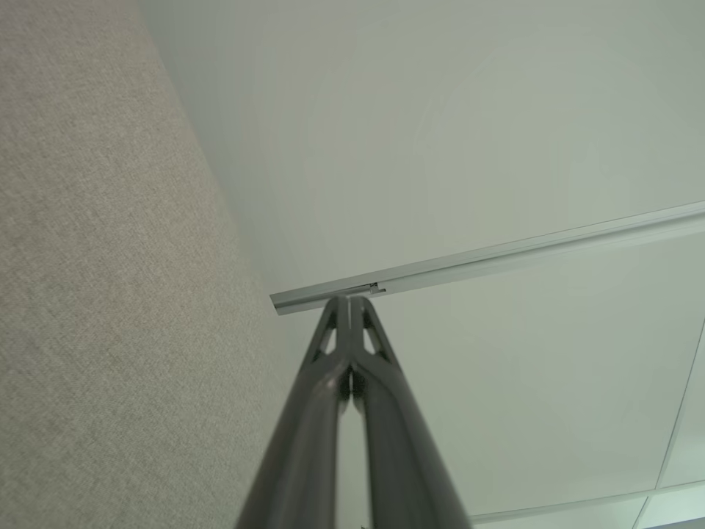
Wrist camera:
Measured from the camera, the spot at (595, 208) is 681 mm away.
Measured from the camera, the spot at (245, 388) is 322 mm away.
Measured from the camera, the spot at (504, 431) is 935 mm away.
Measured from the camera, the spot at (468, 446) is 969 mm away.
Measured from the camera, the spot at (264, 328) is 415 mm away.
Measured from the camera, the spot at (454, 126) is 639 mm away.
